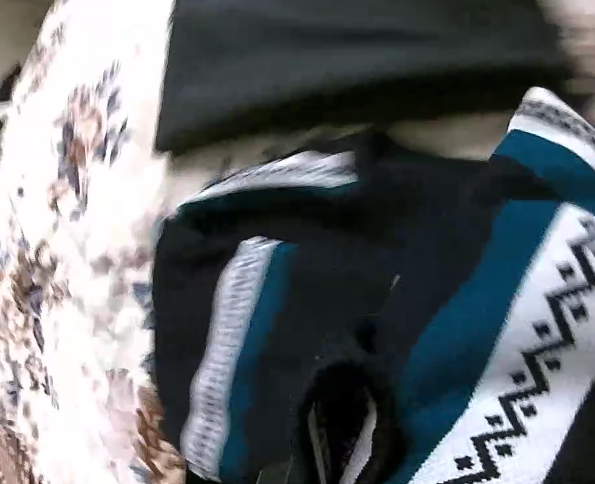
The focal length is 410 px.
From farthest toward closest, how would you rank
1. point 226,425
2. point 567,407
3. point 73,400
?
point 73,400 → point 226,425 → point 567,407

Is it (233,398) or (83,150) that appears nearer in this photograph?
(233,398)

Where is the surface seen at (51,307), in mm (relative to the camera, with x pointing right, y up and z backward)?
(-322, -67, -460)

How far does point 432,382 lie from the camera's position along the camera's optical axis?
6.5 centimetres

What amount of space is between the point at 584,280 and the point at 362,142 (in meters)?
0.196

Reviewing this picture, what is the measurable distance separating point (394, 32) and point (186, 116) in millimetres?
174

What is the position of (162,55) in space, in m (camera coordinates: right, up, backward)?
(-0.151, 0.211, -0.405)

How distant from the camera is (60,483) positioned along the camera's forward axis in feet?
1.424

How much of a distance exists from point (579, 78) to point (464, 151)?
9.0 cm

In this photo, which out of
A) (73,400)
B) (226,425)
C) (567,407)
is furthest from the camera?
(73,400)

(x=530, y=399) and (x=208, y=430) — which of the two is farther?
(x=208, y=430)

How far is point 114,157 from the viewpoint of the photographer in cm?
41.8

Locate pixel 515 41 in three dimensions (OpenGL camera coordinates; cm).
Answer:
(12.0, 12.5, -19.6)

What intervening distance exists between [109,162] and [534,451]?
46.3cm

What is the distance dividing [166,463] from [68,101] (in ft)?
1.712

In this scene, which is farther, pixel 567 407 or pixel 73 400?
pixel 73 400

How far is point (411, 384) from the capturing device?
68 mm

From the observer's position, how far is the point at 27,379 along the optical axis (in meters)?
0.510

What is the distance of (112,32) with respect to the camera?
500mm

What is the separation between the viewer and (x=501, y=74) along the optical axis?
0.659 feet

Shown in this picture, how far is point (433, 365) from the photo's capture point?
0.215 feet

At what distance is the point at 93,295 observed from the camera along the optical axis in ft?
1.299

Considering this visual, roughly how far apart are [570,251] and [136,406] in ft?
1.221
